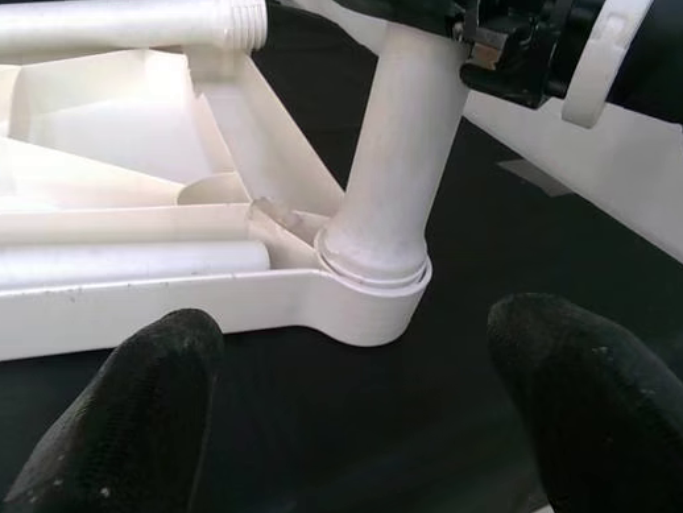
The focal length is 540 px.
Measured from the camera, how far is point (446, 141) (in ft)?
0.781

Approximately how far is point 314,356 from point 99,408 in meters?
0.211

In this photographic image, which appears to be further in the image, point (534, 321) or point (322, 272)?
point (322, 272)

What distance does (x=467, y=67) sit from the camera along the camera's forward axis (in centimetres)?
19.6

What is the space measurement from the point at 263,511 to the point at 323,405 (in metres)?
0.057

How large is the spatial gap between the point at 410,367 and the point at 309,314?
0.060m

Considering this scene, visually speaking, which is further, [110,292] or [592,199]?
[592,199]

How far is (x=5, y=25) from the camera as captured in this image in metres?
0.365

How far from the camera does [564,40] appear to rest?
0.171 meters

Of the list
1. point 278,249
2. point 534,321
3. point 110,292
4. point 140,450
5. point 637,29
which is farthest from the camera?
point 278,249

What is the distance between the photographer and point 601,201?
18.68 inches

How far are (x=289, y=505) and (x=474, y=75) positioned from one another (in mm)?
181

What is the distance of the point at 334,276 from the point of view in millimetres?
264

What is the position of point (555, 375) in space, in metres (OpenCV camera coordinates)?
(0.032, 0.018, 0.080)

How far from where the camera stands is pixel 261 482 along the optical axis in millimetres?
216

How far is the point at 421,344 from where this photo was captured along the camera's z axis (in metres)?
0.295

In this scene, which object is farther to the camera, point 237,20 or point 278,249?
point 237,20

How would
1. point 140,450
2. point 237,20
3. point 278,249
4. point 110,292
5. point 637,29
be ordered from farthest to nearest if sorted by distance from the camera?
point 237,20, point 278,249, point 110,292, point 637,29, point 140,450

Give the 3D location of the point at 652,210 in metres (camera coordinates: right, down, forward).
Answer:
(0.251, -0.037, 0.440)

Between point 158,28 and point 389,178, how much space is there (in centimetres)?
25.5

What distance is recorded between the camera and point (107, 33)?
15.18 inches

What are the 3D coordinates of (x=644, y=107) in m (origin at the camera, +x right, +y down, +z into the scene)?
(0.098, -0.048, 0.176)
